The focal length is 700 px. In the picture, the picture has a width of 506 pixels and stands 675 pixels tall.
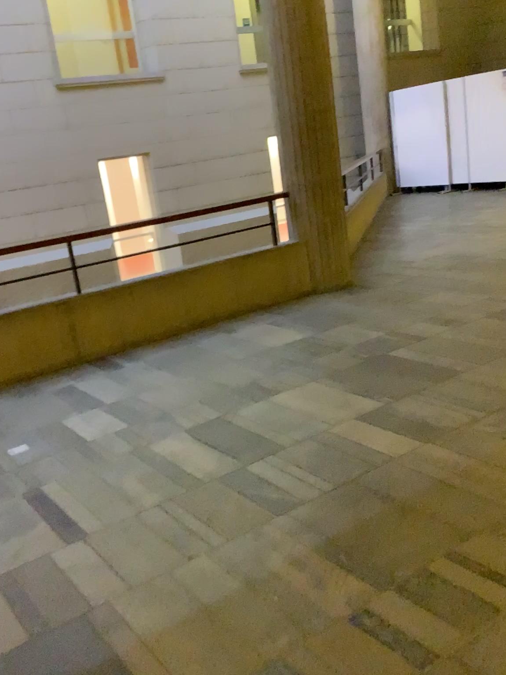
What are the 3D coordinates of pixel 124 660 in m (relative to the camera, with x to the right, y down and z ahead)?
(-0.37, 0.93, 2.03)

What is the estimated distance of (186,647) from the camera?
2053 mm

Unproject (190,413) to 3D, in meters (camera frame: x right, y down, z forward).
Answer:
(-0.35, 0.42, 3.90)

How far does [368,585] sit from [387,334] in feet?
8.94

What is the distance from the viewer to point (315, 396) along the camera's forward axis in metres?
3.86

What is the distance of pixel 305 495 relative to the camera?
2.83m

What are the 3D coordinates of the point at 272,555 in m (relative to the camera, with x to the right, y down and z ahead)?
(0.07, 0.76, 2.46)

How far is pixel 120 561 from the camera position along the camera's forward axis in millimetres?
2531

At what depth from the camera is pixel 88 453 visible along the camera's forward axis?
3538 mm

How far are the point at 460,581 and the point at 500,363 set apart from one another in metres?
2.03

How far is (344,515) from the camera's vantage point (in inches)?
104

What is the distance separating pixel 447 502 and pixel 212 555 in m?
0.88

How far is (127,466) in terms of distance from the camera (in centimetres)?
333

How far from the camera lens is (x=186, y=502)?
114 inches

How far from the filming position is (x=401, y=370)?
13.4 feet

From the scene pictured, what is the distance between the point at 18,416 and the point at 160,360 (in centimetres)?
110
